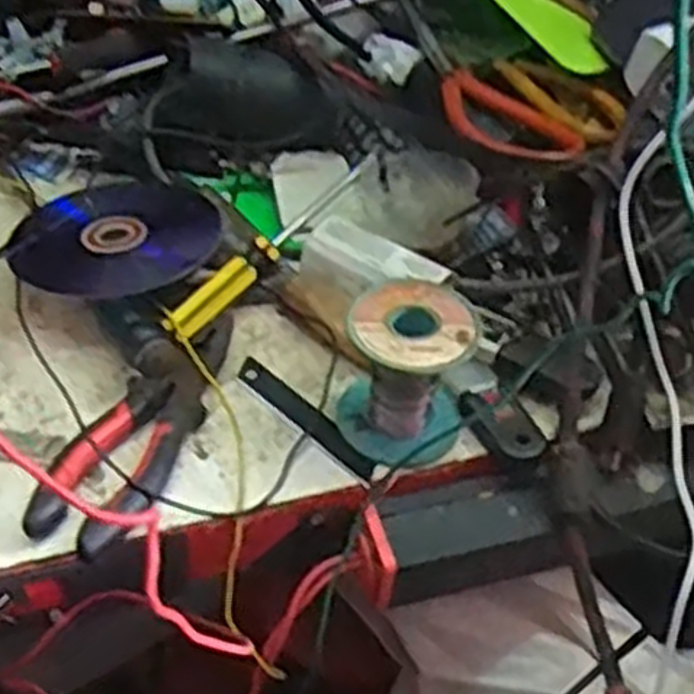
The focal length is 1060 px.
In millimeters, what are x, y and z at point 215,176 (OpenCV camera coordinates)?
(-82, -104, 662)

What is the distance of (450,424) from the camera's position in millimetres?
529

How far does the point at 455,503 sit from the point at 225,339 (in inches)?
5.78

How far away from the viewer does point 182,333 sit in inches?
21.42

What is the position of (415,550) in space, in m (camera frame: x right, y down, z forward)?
(0.032, 0.097, 0.495)

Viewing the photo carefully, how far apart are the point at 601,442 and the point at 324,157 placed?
10.13 inches

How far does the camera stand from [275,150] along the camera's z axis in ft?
2.16

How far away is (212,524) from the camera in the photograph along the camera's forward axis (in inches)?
19.15

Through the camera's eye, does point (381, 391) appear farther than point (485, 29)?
No

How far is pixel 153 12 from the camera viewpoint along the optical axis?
67.0 centimetres

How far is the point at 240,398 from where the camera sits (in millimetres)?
535

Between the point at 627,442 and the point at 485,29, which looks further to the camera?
the point at 485,29

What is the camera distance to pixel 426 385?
1.655 ft

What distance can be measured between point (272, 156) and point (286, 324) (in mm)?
131

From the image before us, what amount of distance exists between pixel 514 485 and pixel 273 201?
242 millimetres

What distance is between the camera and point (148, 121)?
63.8 cm

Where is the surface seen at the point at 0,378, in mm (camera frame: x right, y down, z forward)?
(-181, 17, 543)

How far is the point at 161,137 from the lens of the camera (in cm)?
63.9

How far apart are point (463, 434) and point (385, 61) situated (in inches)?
9.86

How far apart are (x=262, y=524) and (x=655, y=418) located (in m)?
0.20
